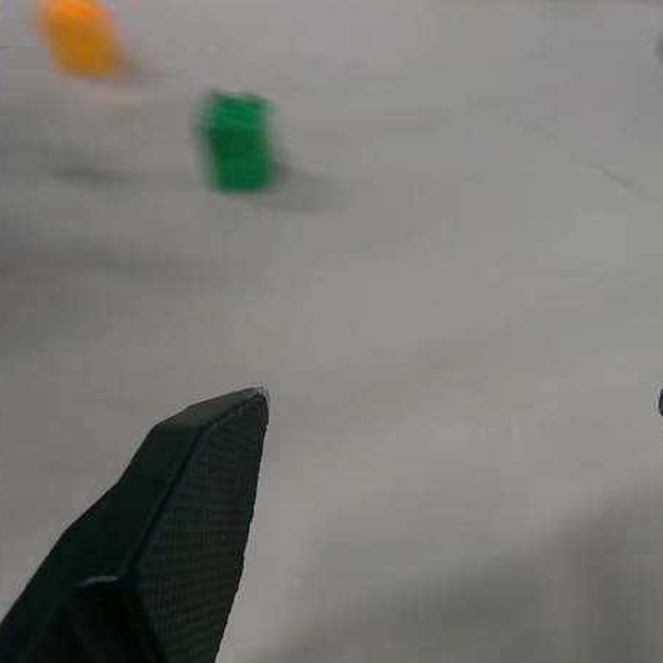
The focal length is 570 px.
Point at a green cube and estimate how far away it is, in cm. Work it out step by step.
Pixel: (234, 119)
Opposite edges: (231, 95), (241, 191)
Apparent size = √((241 - 231)² + (191 - 95)²) = 97 px
True size ≈ 4.8 cm
Distance = focal length × true size / apparent size = 570 × 4.8 / 97 = 28.2 cm
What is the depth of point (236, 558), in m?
0.083
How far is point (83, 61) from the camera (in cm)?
36.8
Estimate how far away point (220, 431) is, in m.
0.078
